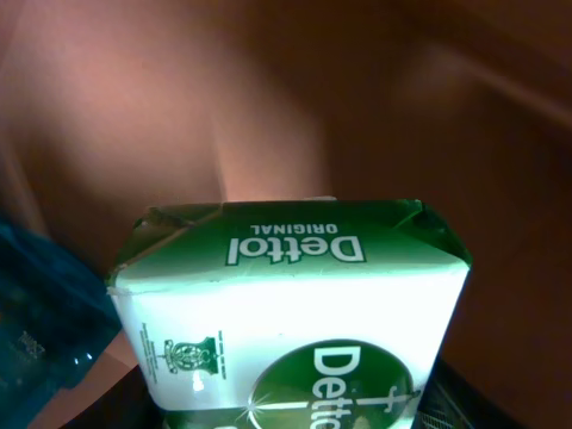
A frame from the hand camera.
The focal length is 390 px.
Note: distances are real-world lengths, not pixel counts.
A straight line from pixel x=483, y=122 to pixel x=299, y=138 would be 6 centimetres long.
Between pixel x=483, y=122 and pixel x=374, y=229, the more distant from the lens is pixel x=483, y=122.
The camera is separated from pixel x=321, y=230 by 6 centimetres.
